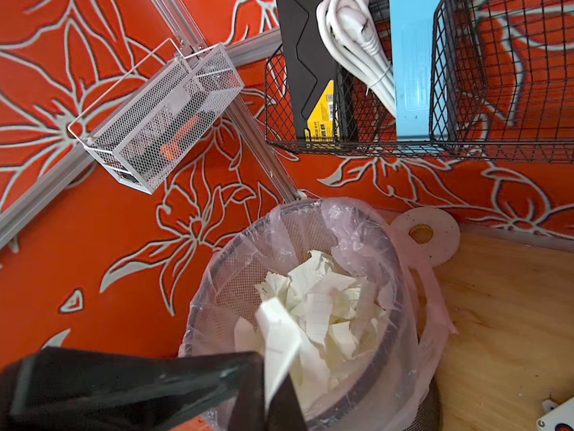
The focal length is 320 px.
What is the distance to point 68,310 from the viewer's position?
0.563 metres

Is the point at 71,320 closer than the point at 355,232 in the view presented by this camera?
No

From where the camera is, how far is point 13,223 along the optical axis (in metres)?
0.471

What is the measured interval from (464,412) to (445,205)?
0.307m

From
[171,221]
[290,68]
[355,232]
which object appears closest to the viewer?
[355,232]

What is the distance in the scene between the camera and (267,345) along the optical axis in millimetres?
98

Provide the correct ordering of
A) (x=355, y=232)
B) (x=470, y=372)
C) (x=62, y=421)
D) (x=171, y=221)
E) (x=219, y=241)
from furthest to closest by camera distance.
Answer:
(x=219, y=241) > (x=171, y=221) > (x=470, y=372) > (x=355, y=232) > (x=62, y=421)

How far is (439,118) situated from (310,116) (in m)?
0.164

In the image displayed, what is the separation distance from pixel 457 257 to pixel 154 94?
59.9 cm

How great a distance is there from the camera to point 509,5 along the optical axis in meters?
0.330

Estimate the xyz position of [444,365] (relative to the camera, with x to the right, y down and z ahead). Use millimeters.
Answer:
(215, 189, 475)

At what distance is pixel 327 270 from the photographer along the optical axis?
1.355 ft

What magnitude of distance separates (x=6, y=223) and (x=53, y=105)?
0.608 feet

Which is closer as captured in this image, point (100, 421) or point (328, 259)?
point (100, 421)

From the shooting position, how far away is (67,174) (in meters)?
0.505

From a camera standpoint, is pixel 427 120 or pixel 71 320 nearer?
pixel 427 120

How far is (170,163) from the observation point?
1.624ft

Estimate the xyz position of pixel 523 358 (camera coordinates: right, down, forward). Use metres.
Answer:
(0.294, 0.164, 0.440)

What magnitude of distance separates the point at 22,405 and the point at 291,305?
335 mm

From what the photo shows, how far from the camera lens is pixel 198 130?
51.8cm

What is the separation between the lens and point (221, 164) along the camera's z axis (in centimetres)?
74.5

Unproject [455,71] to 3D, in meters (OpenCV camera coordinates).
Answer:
(0.161, -0.130, 0.312)

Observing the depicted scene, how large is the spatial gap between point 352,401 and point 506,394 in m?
0.297
